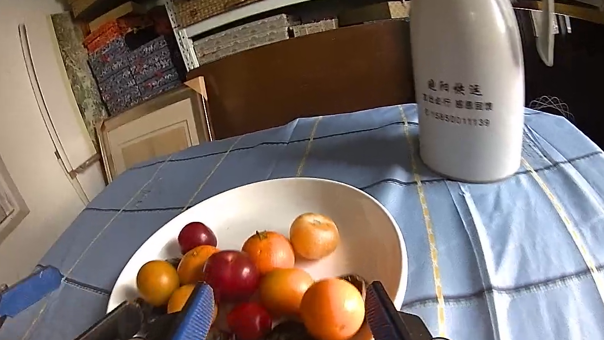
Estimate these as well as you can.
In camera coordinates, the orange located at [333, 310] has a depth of 15 centimetres.
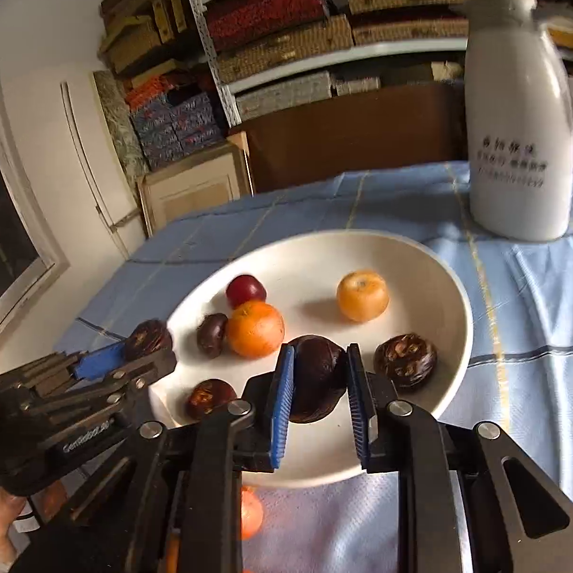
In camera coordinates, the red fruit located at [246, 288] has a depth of 26 centimetres.
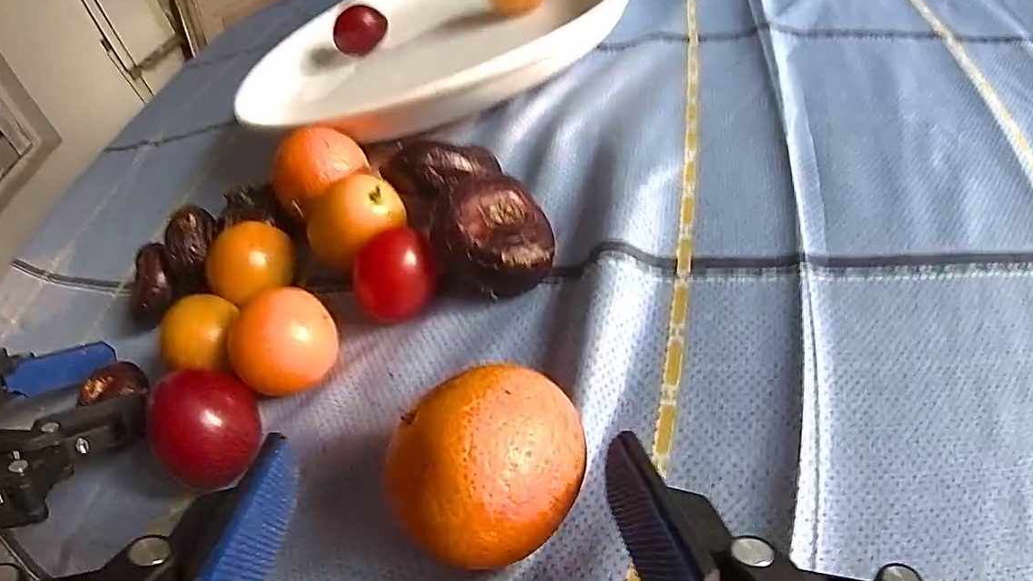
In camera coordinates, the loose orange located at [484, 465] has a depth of 10 centimetres.
